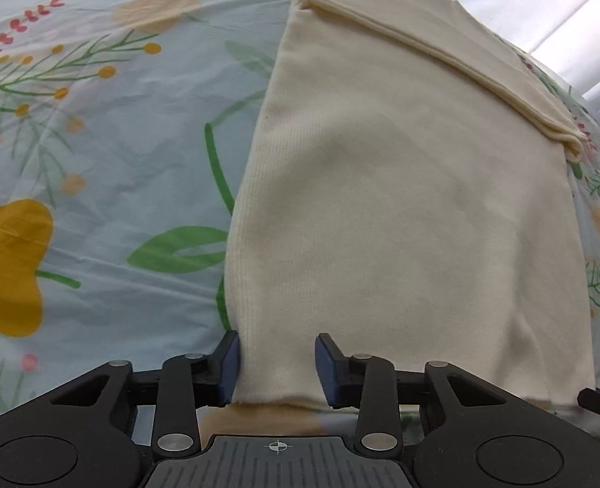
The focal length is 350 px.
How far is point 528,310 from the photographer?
0.230 metres

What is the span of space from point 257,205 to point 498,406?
14.4 centimetres

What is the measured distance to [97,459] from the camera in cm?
4.7

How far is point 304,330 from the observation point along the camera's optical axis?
0.166 metres

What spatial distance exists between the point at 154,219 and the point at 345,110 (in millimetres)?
148

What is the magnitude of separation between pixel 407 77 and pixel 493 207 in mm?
138

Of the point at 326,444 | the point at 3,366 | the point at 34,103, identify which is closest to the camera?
the point at 326,444

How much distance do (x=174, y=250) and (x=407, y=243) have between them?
137 mm

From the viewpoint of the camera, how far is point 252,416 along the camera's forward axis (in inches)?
5.70

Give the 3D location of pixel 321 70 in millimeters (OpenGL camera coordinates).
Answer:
(18, 132, -241)

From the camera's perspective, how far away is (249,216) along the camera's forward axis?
0.175 meters

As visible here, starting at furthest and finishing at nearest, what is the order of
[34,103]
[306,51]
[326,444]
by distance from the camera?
[306,51]
[34,103]
[326,444]

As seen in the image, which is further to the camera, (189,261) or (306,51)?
(306,51)

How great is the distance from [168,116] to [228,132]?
40mm

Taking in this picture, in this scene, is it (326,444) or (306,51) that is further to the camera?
(306,51)

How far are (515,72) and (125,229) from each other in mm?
502

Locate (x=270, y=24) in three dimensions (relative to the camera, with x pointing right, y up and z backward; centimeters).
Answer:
(-2.2, 19.4, -26.2)

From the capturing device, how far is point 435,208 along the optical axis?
0.228 meters

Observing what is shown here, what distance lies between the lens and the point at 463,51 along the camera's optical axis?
1.134 feet

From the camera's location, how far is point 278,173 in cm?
18.9

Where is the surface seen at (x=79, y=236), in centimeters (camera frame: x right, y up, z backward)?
(-11.4, 0.5, -15.5)

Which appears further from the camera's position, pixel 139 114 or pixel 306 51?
pixel 306 51

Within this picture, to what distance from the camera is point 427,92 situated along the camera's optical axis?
0.921 ft
